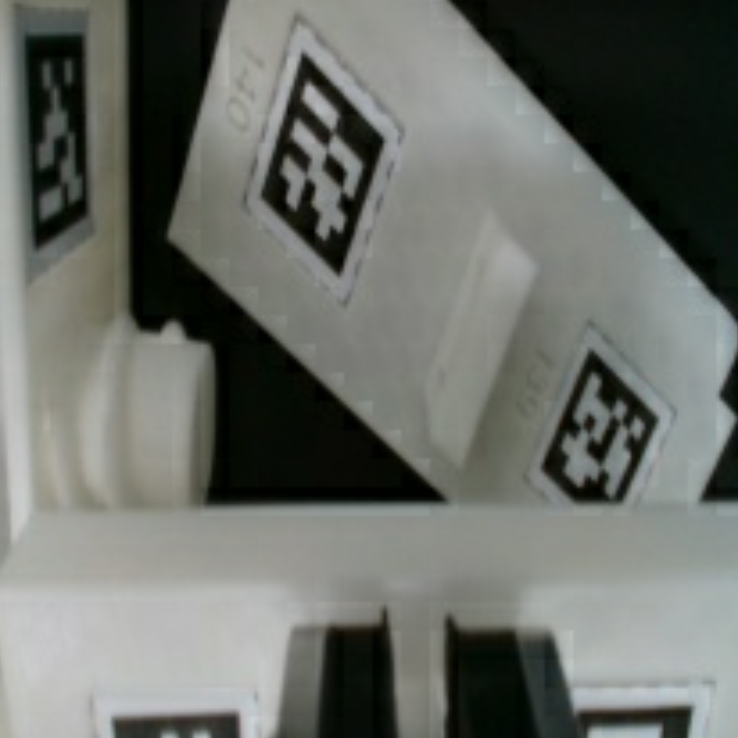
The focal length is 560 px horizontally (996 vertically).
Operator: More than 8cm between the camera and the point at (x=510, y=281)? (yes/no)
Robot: Yes.
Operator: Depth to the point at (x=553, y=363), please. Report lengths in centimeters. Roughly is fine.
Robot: 13cm.
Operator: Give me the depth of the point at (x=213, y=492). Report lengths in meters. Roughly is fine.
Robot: 0.15m.
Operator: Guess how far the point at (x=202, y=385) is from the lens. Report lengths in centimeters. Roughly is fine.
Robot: 12cm.
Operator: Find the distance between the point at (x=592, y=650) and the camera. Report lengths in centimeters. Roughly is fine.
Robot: 7cm.
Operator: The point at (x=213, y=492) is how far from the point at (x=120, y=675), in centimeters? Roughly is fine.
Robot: 8cm.
